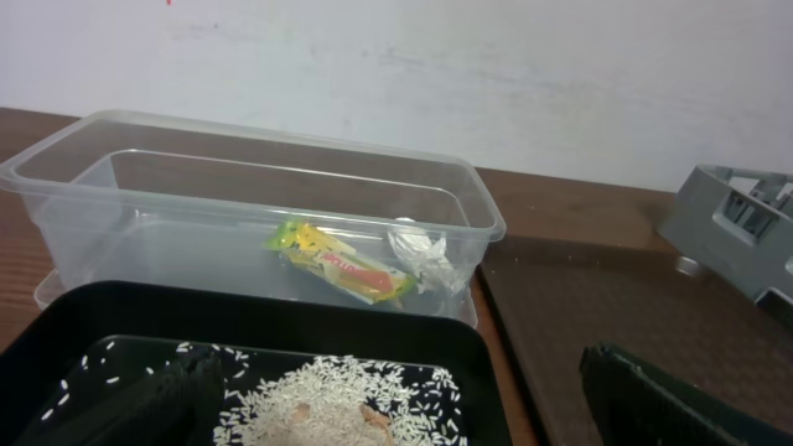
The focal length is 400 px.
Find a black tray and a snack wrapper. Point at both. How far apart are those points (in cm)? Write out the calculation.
Black tray: pixel (146, 316), depth ~ 26.3 cm
Snack wrapper: pixel (320, 254), depth ~ 27.0 cm
Gap in the image plane ~ 12.0 cm
Depth gap = 27.0 - 26.3 = 0.7 cm
Straight-line distance = sqrt(gap in the image plane**2 + depth gap**2) = sqrt(12.0**2 + 0.7**2) = 12.0 cm
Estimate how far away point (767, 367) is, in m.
0.358
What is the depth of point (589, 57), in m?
0.569
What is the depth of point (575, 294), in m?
0.400
